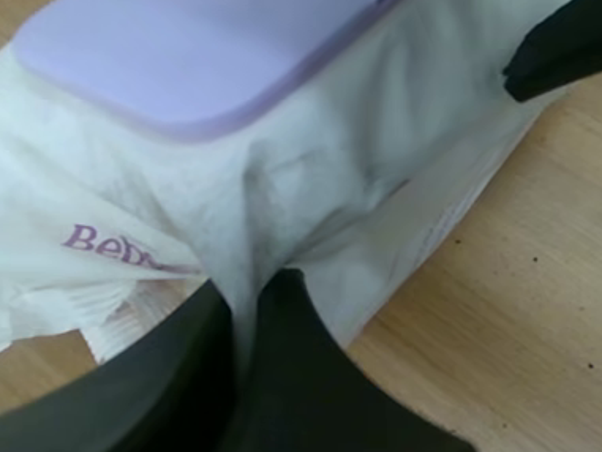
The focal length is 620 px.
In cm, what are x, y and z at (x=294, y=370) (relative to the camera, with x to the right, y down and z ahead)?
(-0.1, 1.9, 8.3)

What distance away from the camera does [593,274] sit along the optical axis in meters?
0.186

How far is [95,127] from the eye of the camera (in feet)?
0.409

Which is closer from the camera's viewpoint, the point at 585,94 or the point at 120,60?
the point at 120,60

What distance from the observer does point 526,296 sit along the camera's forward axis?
18.5 centimetres

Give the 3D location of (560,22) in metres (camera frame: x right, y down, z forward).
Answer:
(0.046, -0.036, 0.105)

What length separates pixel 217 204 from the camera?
0.113 m

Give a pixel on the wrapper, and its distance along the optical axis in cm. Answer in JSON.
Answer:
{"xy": [204, 225], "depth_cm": 11.4}

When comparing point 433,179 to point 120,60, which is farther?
point 433,179

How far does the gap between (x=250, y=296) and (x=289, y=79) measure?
0.133 feet

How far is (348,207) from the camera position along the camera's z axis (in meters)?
0.123

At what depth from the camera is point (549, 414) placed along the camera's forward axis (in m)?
0.172

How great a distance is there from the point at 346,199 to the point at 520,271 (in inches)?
3.56

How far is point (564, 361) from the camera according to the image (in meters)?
0.177

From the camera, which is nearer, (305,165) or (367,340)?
(305,165)

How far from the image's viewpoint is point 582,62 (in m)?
0.102

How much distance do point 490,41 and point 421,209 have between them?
0.144ft

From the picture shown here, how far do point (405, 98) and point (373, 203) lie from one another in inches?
0.92
